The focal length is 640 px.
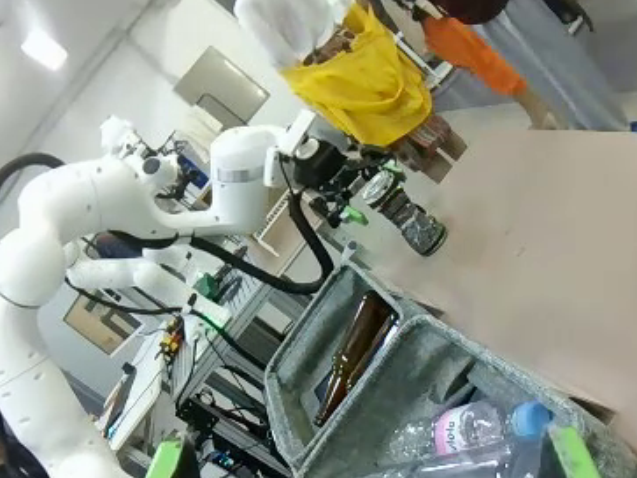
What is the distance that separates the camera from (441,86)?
3.697 m

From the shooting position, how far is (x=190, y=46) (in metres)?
5.574

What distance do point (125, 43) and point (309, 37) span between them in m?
3.739

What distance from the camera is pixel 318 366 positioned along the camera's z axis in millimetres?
928

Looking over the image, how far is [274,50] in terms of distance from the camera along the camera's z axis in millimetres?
2318

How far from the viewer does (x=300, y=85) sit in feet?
7.725

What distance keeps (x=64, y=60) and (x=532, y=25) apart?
3.873m

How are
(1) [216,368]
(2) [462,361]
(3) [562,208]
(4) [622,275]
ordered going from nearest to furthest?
(4) [622,275] < (2) [462,361] < (3) [562,208] < (1) [216,368]

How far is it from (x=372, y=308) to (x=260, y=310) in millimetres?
1523

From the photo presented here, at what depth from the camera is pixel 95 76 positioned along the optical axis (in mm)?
5458

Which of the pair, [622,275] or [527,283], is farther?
[527,283]

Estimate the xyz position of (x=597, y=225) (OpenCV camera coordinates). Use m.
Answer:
(0.288, -0.017, 0.615)

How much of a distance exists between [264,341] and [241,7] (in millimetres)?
1284

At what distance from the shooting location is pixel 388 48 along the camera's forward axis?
7.694ft

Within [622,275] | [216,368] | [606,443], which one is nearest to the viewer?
[606,443]

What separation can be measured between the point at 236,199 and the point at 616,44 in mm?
2567

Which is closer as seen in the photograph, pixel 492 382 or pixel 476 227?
pixel 492 382

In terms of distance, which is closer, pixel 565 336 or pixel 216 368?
pixel 565 336

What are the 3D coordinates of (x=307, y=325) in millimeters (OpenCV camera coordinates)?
(-16, 128, 934)

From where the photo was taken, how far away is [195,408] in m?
2.286

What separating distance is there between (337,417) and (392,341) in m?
0.090

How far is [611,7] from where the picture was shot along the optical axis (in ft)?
10.285

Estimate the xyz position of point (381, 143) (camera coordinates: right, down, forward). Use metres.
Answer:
(0.239, -0.367, 2.407)
